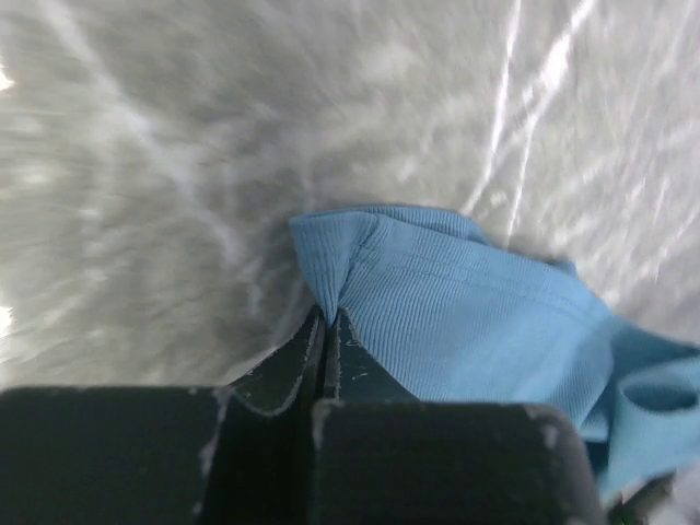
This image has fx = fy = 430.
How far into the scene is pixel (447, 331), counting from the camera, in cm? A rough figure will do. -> Somewhere near 18 centimetres.
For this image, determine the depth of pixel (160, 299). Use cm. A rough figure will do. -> Somewhere near 12 centimetres.
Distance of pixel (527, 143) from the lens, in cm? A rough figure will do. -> It's roughly 17 centimetres from the lens.
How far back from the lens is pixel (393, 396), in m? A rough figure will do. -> The camera is 0.08 metres from pixel (393, 396).
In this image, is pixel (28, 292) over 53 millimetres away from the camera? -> yes
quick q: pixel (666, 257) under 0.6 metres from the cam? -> yes
